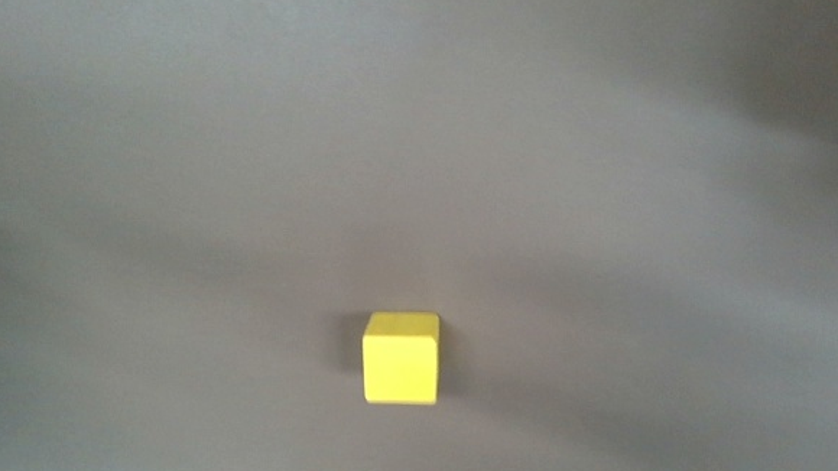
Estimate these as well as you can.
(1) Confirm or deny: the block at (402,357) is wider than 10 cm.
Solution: no
